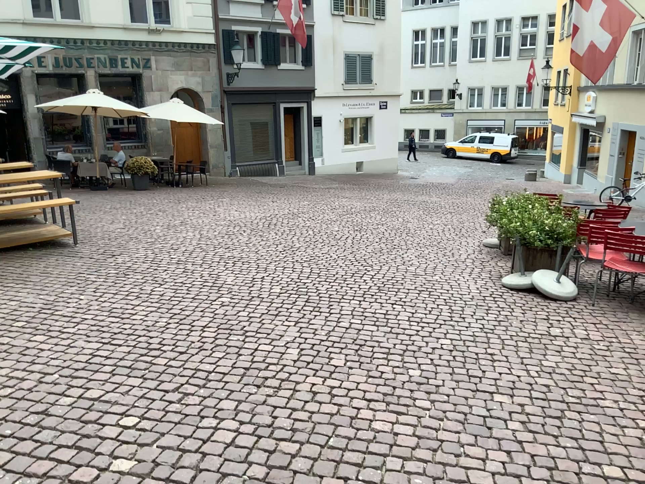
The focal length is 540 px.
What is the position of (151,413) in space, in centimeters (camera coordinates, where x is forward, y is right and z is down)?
(295, -91, 94)

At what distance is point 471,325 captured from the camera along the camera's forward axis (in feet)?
15.5

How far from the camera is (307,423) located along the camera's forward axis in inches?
115

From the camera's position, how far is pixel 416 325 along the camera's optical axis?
4.68 metres

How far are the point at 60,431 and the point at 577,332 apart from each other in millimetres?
3996

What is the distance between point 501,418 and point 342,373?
1.06 m

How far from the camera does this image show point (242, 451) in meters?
2.62

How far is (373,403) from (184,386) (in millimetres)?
1170

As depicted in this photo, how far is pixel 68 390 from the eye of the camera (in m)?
3.20

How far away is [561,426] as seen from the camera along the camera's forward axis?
2.99 meters

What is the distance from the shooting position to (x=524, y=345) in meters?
4.25

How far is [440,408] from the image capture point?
3.14 meters

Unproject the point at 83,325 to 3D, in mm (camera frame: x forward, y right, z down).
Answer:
(4402, -1921, 681)

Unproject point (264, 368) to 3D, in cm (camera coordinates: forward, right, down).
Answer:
(366, -36, 86)

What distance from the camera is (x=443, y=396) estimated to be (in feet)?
10.9

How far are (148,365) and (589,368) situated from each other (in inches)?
122
